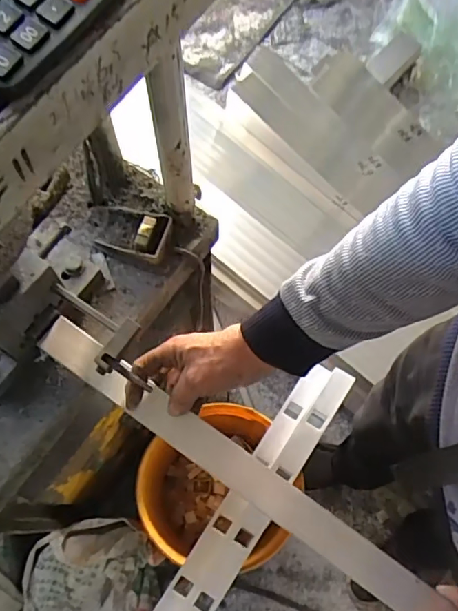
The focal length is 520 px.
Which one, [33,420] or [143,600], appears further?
[143,600]

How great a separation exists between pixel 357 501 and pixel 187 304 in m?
0.670

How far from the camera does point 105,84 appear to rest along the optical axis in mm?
344

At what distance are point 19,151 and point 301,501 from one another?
15.93 inches

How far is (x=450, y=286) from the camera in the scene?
0.406m

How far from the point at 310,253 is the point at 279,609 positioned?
84.8cm

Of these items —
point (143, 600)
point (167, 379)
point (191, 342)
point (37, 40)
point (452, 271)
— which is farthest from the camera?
point (143, 600)

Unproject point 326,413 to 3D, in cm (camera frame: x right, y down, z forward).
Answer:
(16.5, 18.8, 86.8)

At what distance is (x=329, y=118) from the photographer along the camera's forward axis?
151.7 centimetres

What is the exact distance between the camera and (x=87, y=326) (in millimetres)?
564

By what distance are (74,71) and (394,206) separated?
0.242 metres

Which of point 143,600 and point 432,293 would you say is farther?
point 143,600

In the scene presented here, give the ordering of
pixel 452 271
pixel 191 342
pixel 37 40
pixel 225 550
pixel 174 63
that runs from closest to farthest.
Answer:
pixel 37 40 < pixel 452 271 < pixel 174 63 < pixel 191 342 < pixel 225 550

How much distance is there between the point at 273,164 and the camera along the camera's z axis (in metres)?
1.387

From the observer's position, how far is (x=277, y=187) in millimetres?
1379

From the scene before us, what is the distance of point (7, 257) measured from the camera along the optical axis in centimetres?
40.0

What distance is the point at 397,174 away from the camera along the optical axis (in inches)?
54.94

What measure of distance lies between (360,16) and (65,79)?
66.02 inches

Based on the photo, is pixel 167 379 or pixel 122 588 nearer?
pixel 167 379

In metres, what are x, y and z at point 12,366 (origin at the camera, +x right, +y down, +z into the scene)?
(-0.230, 0.068, 0.551)

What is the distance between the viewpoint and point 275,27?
1.694 m

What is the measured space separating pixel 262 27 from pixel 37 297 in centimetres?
151.9

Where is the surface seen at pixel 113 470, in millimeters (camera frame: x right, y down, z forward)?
(-256, 372, 1121)
